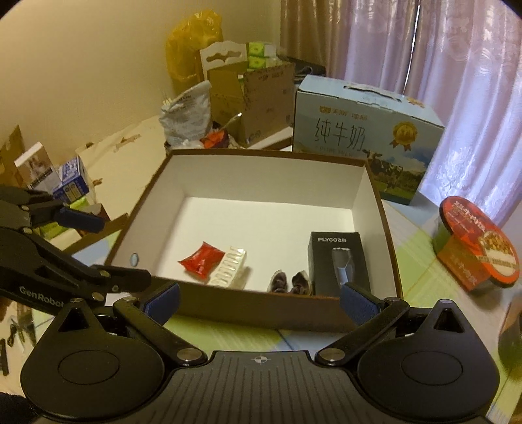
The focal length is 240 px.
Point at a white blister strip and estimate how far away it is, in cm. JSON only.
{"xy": [229, 267], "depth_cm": 32.8}
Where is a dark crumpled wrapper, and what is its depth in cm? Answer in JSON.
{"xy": [300, 283], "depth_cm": 32.2}
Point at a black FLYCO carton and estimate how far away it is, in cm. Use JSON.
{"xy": [337, 261], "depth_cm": 32.6}
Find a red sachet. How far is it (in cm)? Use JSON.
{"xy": [202, 259], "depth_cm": 36.1}
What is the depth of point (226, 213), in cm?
45.1
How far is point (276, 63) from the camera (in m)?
1.082
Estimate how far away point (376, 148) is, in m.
0.390
